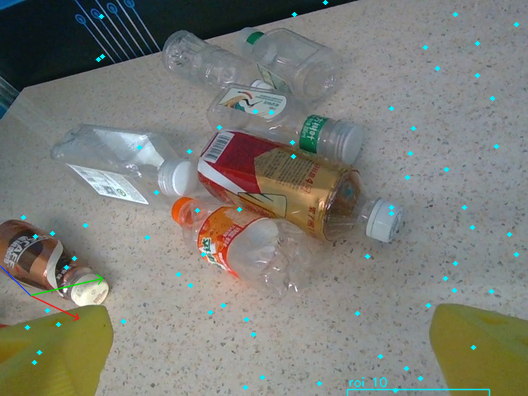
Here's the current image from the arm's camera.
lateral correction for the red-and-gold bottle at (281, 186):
right
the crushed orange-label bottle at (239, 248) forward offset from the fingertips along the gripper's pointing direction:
134 mm
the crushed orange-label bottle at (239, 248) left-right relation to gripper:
left
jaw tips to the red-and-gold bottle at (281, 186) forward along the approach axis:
169 mm
